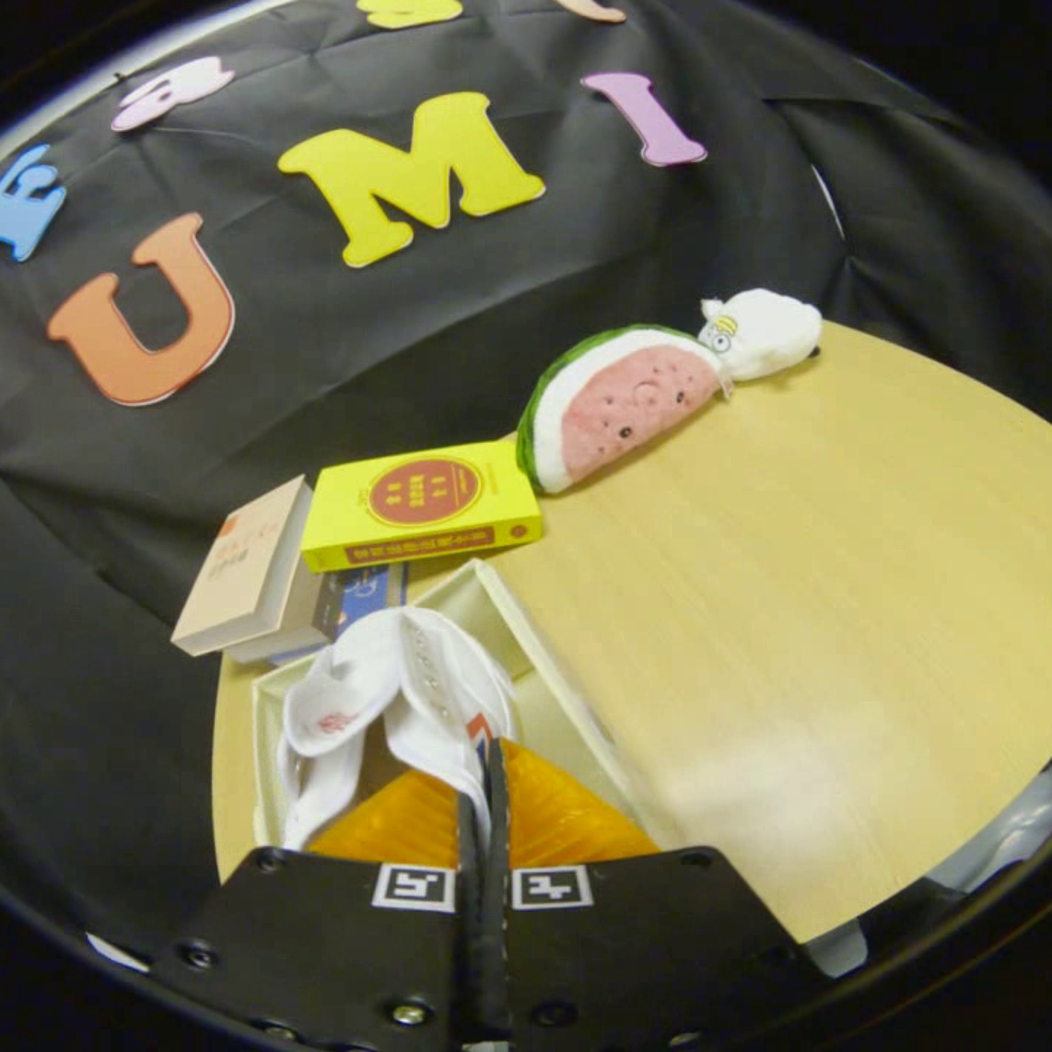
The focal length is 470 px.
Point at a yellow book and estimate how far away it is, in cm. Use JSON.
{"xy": [436, 501], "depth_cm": 52.7}
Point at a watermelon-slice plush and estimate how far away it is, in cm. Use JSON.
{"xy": [637, 377], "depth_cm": 49.5}
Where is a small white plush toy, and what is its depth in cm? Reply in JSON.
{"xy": [760, 333], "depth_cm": 49.4}
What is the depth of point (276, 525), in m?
0.548
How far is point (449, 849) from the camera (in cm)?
8.1
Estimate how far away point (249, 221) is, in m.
0.469
